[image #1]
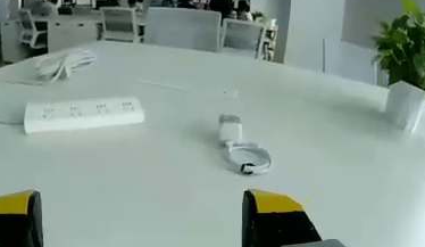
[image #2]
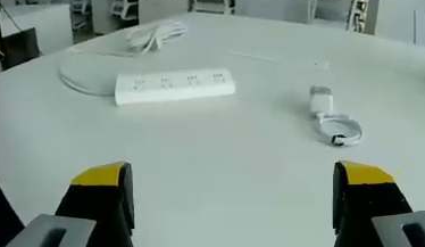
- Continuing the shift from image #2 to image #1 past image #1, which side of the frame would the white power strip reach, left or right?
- Left.
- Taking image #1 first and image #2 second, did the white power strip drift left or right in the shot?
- Right.
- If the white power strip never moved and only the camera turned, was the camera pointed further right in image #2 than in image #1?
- No.
